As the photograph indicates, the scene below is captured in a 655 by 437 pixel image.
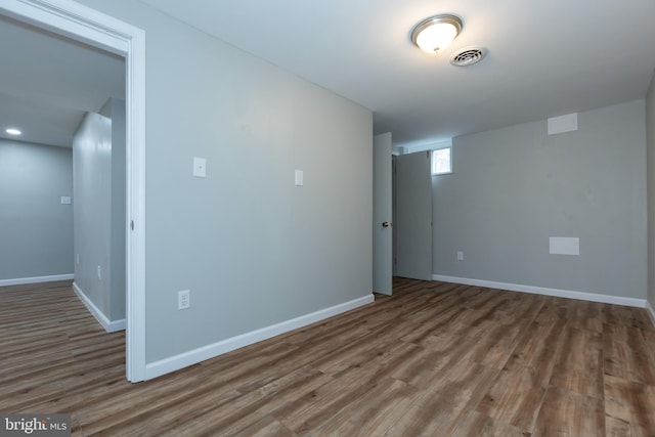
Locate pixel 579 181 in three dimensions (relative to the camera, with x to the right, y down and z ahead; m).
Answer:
(3.09, -0.45, 3.56)

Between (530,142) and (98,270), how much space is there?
532 centimetres

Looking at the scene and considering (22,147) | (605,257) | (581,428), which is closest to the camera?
(581,428)

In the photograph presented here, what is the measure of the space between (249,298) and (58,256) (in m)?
4.57

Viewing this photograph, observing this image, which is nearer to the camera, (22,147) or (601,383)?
(601,383)

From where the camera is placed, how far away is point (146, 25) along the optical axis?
1.75m

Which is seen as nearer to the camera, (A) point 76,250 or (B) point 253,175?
(B) point 253,175

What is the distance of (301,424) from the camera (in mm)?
1350

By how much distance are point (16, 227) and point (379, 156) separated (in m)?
5.53

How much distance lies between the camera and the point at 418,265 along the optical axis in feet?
15.9

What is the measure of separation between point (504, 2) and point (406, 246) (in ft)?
12.2

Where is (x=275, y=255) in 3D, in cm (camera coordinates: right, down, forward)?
(-43, 31, 243)

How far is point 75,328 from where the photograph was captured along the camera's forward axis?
2.62 meters

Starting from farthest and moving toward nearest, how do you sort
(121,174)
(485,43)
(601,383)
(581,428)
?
1. (121,174)
2. (485,43)
3. (601,383)
4. (581,428)

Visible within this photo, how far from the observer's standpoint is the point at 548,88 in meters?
2.86

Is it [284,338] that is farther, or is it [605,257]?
[605,257]

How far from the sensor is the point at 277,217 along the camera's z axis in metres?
2.45

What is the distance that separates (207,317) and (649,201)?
14.2 ft

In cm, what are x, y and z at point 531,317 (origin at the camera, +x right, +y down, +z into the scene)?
(202, 98, 288)

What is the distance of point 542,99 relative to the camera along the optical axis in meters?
3.14

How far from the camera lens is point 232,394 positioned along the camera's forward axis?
158 cm

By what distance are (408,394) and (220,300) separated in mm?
1359

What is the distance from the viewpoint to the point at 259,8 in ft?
5.85
